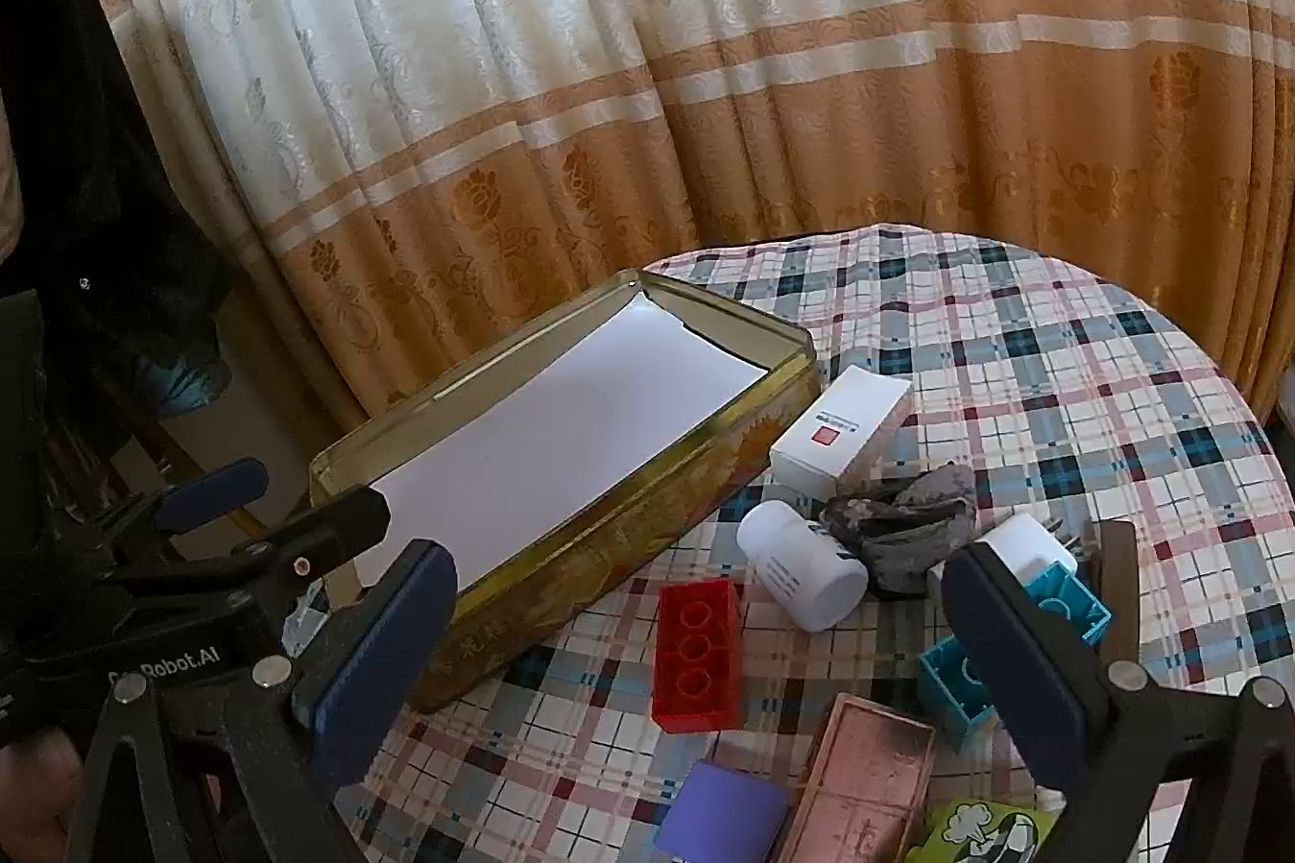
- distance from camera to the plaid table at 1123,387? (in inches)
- About 11 inches.
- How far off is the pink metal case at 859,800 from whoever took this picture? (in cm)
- Around 15 centimetres.
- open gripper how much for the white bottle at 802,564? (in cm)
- My estimate is 3 centimetres.
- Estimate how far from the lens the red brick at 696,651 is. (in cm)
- 22 centimetres.
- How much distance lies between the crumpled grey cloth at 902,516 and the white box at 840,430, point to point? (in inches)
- Roughly 3 inches.
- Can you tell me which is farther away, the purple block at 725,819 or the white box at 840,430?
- The white box, it's more distant.
